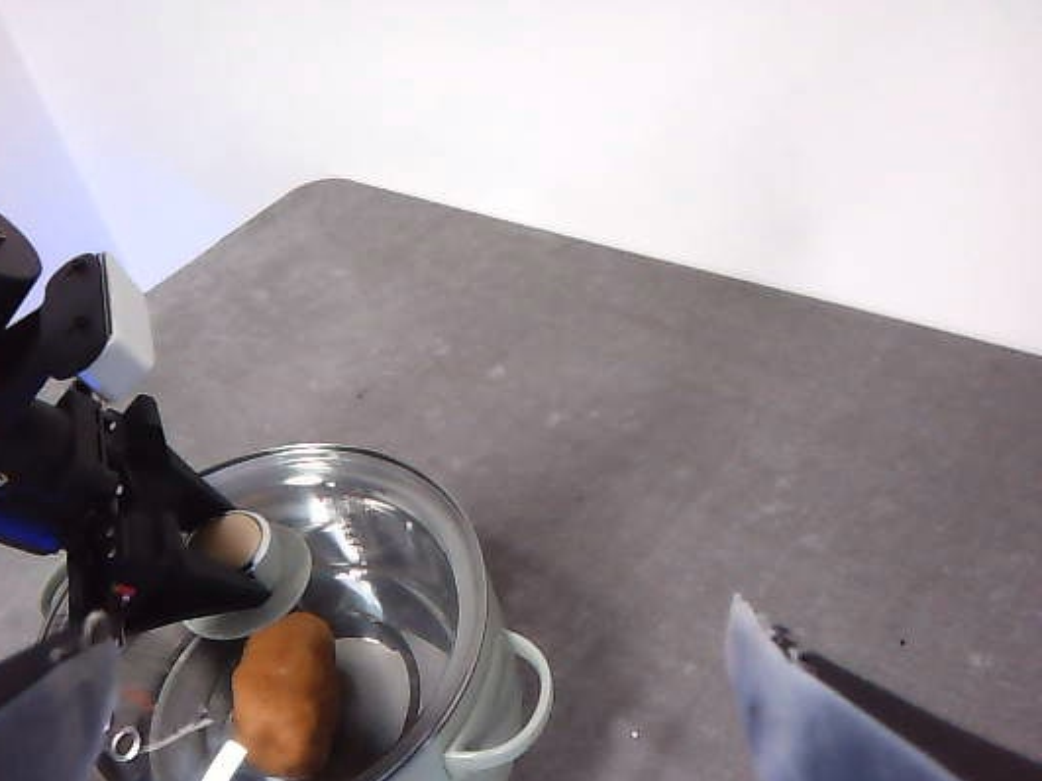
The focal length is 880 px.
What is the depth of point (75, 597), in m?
0.359
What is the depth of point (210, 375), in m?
0.839
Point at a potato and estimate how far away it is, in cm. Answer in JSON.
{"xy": [287, 691], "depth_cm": 46.0}
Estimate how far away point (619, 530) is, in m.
0.626
